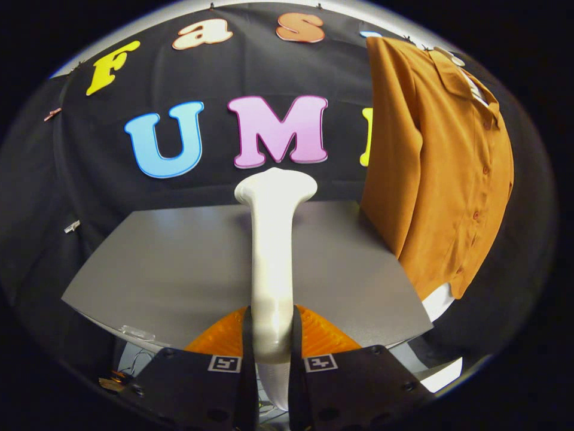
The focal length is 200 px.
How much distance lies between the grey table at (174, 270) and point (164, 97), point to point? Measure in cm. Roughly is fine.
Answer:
The real-world distance between the grey table at (174, 270) and point (164, 97) is approximately 66 centimeters.
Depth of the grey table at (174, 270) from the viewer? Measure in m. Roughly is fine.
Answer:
Relative to the camera, the grey table at (174, 270) sits at a depth of 0.23 meters.
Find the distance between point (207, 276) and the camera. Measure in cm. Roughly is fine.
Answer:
Looking through the camera, point (207, 276) is about 23 centimeters away.
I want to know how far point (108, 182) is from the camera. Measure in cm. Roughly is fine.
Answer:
The estimated depth of point (108, 182) from the camera is 54 centimeters.
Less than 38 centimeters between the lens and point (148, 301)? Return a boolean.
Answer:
True
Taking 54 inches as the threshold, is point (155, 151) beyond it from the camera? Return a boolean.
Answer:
False
